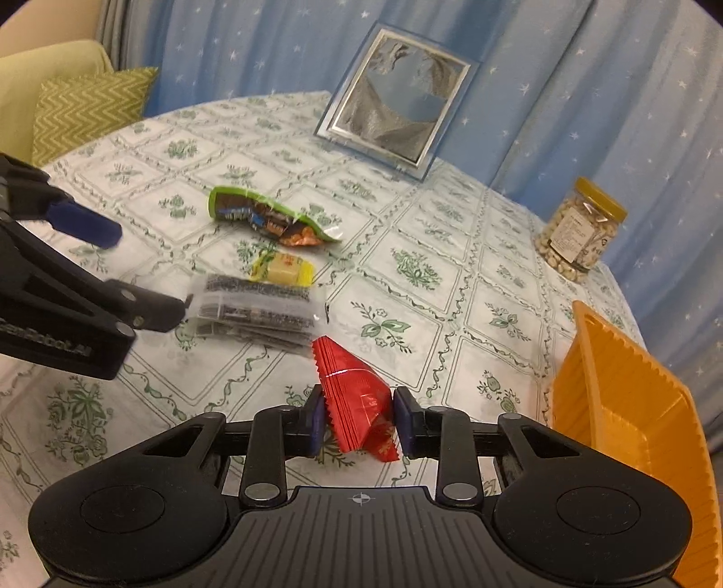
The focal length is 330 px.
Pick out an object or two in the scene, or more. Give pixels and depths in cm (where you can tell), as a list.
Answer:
- red snack packet (353, 394): 12.3 cm
- zigzag cushion (91, 109)
- orange bin (633, 398): 24.5 cm

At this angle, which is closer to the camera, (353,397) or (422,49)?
(353,397)

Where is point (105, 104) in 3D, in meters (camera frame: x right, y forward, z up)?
(-0.655, 0.554, 0.535)

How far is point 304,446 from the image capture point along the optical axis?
0.291ft

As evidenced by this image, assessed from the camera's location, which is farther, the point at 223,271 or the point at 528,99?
the point at 528,99

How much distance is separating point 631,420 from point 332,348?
1.080 ft

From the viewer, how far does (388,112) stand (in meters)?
0.419

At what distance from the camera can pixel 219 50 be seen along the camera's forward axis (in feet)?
2.270

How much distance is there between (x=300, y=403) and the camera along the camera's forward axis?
177 millimetres

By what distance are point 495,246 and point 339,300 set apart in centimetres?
25.8

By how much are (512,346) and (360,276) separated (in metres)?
0.144

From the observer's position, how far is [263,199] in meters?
0.244

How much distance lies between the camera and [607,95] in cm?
46.1

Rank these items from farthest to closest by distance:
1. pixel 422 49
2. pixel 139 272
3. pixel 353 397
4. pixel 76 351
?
1. pixel 422 49
2. pixel 139 272
3. pixel 353 397
4. pixel 76 351

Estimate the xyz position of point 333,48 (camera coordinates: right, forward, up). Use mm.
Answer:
(-61, 601, 606)

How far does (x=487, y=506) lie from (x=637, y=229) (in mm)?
800

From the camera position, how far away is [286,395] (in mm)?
177

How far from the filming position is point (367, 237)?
1.014ft
